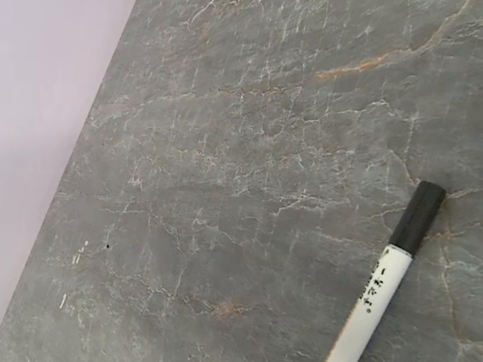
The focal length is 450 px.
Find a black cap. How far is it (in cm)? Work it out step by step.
Position in the image: (423, 207)
Opposite edges: (401, 249), (434, 184)
Size in the image = √((434 - 401)² + (249 - 184)²) = 73 px
Real size ≈ 3.4 cm
Depth = focal length × real size / size in the image = 450 × 3.4 / 73 = 21.0 cm
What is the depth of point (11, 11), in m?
0.595
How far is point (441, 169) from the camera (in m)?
0.235
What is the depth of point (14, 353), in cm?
59.3
